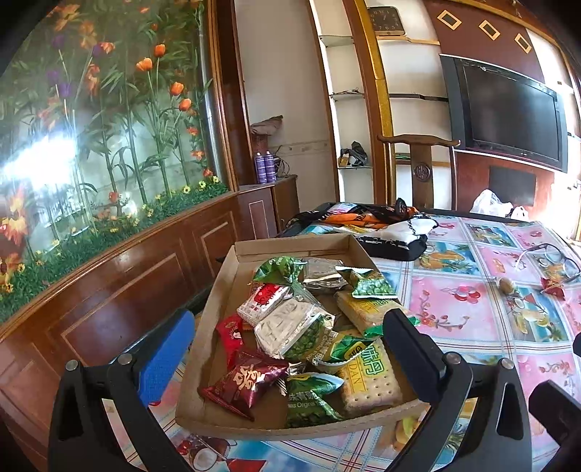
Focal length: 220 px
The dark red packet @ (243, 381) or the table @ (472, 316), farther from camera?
The table
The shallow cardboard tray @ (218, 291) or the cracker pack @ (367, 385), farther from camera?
The shallow cardboard tray
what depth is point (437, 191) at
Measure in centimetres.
131.7 cm
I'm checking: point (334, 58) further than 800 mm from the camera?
Yes
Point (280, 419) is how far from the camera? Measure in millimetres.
143 mm
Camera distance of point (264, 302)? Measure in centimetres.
23.3 cm
